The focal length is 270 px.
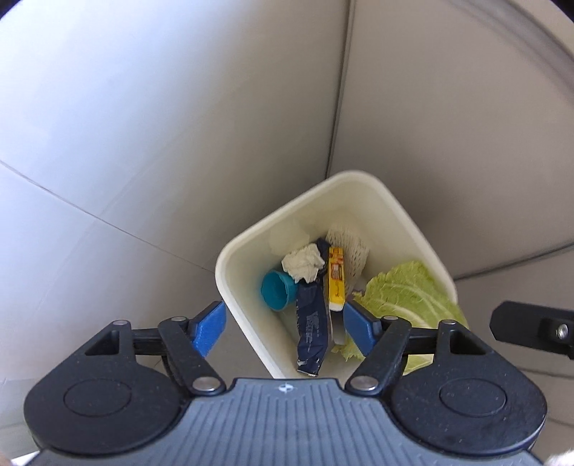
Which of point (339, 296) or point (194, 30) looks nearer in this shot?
point (194, 30)

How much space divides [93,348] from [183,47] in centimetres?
17.0

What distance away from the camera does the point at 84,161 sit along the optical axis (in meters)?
0.133

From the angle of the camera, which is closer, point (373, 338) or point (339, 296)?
point (373, 338)

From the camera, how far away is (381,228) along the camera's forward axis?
30.6cm

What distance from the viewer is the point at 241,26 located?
135mm

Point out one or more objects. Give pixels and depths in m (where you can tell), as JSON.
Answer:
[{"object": "white square bin", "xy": [250, 236], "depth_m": 0.292}, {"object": "yellow box", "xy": [336, 280], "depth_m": 0.327}, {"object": "green cabbage leaf", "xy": [405, 293], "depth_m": 0.253}, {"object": "teal cup", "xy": [276, 290], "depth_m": 0.376}, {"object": "dark blue wrapper", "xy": [311, 326]}]

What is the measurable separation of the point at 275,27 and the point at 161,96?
10.3 centimetres

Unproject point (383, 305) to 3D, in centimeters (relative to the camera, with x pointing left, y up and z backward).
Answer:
(-10.8, -6.7, -26.3)

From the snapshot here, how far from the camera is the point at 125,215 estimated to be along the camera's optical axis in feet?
0.668

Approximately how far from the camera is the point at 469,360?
0.059 meters

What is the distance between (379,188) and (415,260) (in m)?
0.091

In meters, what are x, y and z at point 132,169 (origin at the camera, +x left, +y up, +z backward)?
(0.116, 0.058, -0.173)

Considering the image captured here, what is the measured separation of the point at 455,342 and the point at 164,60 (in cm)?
20.9

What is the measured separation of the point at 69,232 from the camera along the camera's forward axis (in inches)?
6.30

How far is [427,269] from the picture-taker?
0.831 ft

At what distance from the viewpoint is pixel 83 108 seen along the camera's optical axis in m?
0.105

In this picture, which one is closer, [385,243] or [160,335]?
[160,335]
